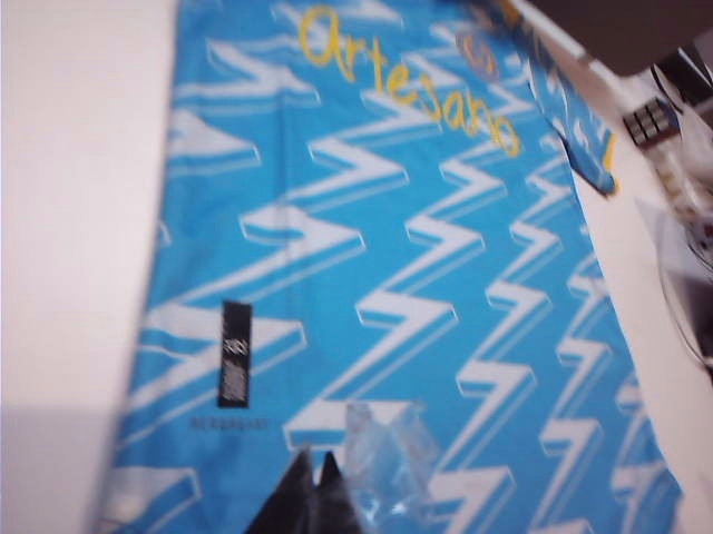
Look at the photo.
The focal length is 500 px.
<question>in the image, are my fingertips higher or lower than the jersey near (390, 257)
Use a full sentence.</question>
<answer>In the image, the fingertips appear lower than the jersey near (390, 257).</answer>
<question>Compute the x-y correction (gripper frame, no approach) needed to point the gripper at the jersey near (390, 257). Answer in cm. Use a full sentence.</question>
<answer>To line the gripper up with the jersey near (390, 257) in its own frame, it should move 2.4 cm to the right and 8.2 cm down.</answer>
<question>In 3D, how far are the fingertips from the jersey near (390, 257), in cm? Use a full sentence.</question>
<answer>The straight-line distance between the gripper tips and the jersey near (390, 257) is 25.7 cm.</answer>
